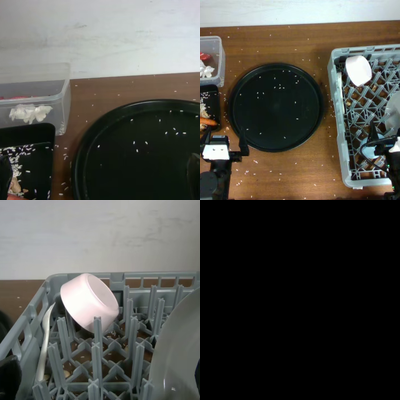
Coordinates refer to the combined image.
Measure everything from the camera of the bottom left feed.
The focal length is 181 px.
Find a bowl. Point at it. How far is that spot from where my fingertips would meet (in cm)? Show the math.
Where the fingertips would meet: pixel (105, 365), depth: about 9.5 cm
Bowl: pixel (89, 303), depth: about 29.2 cm
Ahead = object depth - fingertip depth = 29.2 - 9.5 = 19.7 cm
Right of the fingertips: about -2.6 cm
Down from the fingertips: about -2.9 cm
Distance = sqrt(ahead^2 + right^2 + down^2) = sqrt(19.7^2 + (-2.6)^2 + (-2.9)^2) = 20.1 cm
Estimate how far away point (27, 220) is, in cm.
54.6
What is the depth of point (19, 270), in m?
0.626
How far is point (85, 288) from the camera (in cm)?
30.4
